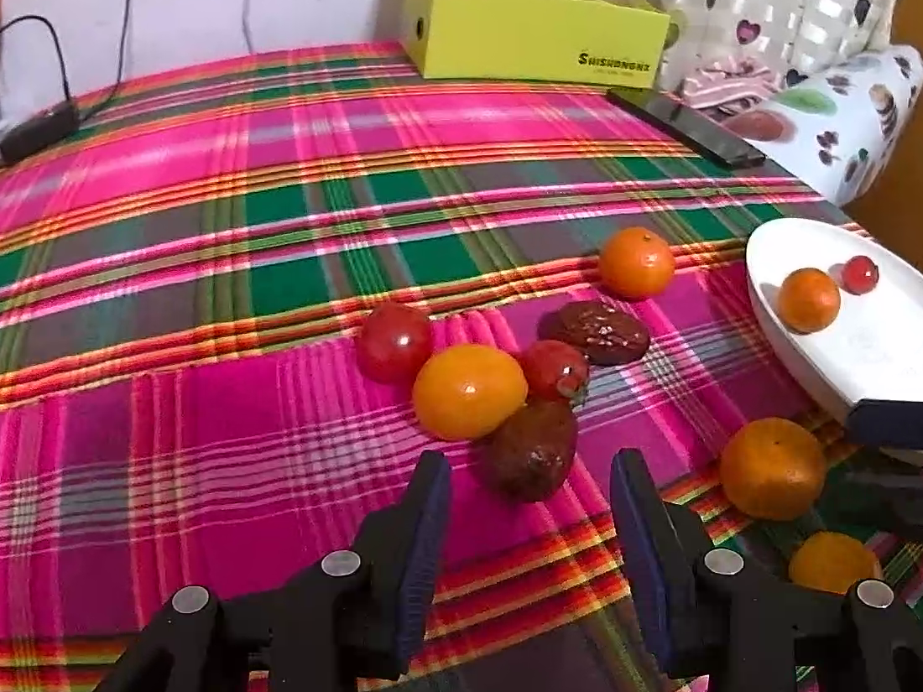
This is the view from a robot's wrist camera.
Q1. Down or up in the picture: which way must the round orange located at column 774, row 465 go to end up at the lime-green box located at column 495, row 3?
A1. up

Q2. Which side of the image would the white plate located at column 896, row 340 move toward on its way to the lime-green box located at column 495, row 3, the left or the right?
A2. left

Q3. With the camera as the reference point, is the round orange located at column 774, row 465 farther or closer than the white plate located at column 896, row 340?
A3. closer

Q4. is the round orange located at column 774, row 465 left or right of the red tomato located at column 397, row 332 in this picture?
A4. right

